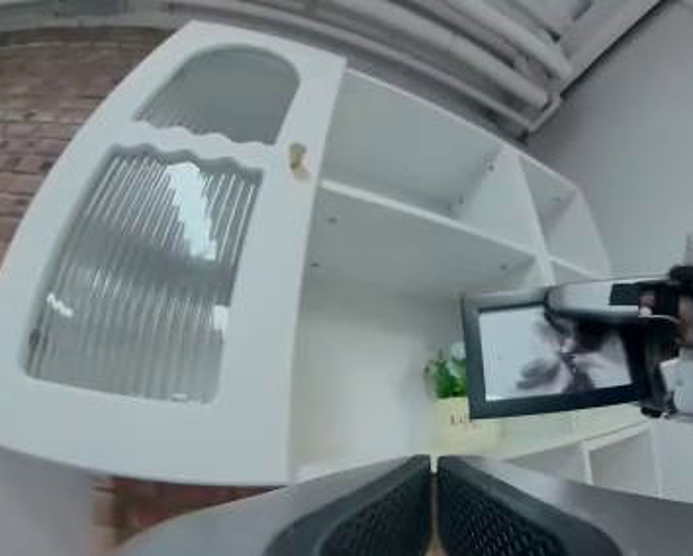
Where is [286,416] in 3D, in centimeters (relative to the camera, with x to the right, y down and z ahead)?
(-5.2, 11.1, 23.2)

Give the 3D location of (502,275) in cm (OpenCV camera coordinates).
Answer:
(29.8, -1.0, 51.9)

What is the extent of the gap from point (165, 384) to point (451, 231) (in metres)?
0.396

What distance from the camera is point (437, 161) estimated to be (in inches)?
26.82

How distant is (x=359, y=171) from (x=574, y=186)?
0.603 meters

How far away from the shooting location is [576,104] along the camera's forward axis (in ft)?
3.429

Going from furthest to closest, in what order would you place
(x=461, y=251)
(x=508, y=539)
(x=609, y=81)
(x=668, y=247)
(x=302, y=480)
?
(x=609, y=81)
(x=668, y=247)
(x=461, y=251)
(x=302, y=480)
(x=508, y=539)

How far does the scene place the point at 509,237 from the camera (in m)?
0.540

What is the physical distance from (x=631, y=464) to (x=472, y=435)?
0.408 metres

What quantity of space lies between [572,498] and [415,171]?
74.9 centimetres

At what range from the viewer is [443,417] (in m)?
0.448

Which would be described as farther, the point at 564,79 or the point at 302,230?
the point at 564,79

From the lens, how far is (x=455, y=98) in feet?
4.022

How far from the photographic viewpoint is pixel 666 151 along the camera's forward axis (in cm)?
62.5

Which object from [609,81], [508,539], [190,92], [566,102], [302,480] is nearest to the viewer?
[508,539]

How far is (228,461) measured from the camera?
20.6 centimetres

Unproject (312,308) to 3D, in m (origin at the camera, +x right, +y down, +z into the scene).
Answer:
(-0.063, 0.055, 0.548)

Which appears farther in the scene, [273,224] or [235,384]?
[273,224]

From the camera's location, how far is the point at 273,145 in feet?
1.183

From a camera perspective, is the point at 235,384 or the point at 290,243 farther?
the point at 290,243

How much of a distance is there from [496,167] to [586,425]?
0.588 meters

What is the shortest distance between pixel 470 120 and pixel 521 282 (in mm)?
1100

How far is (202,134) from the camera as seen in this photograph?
0.342 m
